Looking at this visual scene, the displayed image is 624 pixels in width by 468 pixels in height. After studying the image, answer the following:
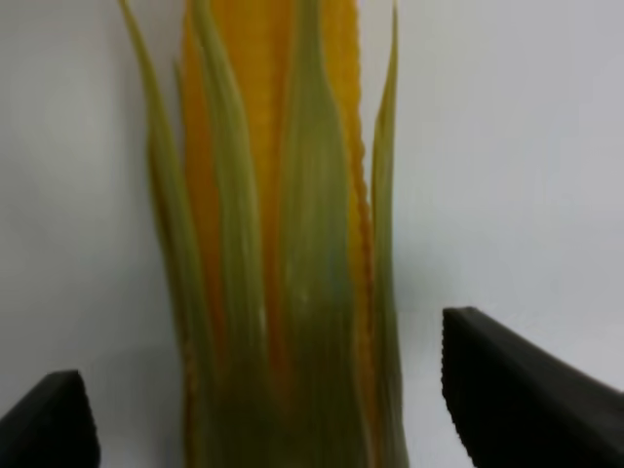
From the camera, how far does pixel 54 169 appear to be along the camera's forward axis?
0.148 metres

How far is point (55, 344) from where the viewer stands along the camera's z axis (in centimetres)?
15.0

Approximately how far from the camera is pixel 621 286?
154 millimetres

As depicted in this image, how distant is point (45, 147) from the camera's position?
0.147 meters

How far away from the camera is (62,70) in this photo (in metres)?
0.146
